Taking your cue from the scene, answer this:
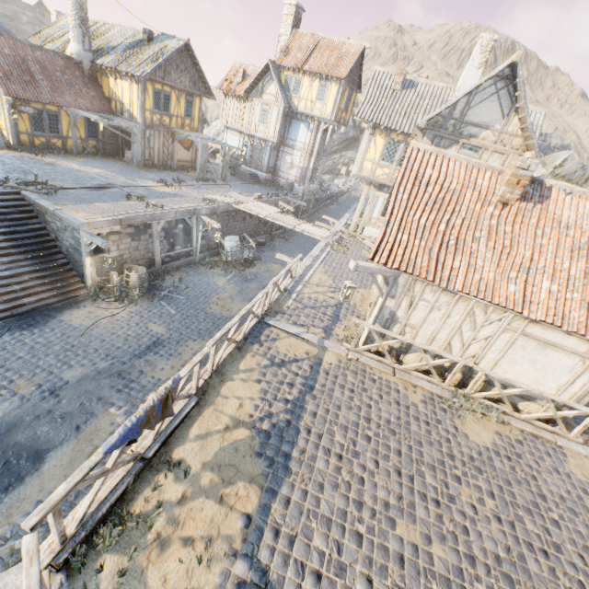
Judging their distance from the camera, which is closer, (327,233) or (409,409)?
(409,409)

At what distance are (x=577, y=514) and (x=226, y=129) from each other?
1464 inches

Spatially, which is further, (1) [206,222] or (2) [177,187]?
(2) [177,187]

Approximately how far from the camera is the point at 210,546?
4.27 m

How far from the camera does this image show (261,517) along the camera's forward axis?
4.75 metres

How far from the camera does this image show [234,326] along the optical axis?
732cm

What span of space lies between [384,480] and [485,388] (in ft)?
16.0

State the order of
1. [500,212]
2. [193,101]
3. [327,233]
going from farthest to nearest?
[193,101]
[327,233]
[500,212]

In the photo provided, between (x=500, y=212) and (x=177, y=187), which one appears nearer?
(x=500, y=212)

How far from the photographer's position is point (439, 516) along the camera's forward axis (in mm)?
5500

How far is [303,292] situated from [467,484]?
771 cm

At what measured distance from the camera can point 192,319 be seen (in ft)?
45.2

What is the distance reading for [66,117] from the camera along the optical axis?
1981 centimetres

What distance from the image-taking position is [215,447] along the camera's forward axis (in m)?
5.53

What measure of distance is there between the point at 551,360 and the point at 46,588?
1066 centimetres

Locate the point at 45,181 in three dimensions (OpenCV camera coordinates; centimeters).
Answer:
(-1193, -540, 1412)

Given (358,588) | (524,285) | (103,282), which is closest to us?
(358,588)

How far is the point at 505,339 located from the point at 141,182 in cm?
2110

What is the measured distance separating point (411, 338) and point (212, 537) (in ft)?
22.3

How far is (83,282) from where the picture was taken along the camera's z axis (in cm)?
1338

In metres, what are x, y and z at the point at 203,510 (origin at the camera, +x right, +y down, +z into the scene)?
(-1.42, 3.39, 4.63)

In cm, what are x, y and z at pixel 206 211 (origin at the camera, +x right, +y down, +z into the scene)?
(-544, -516, 1823)

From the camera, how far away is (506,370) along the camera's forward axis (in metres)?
8.27
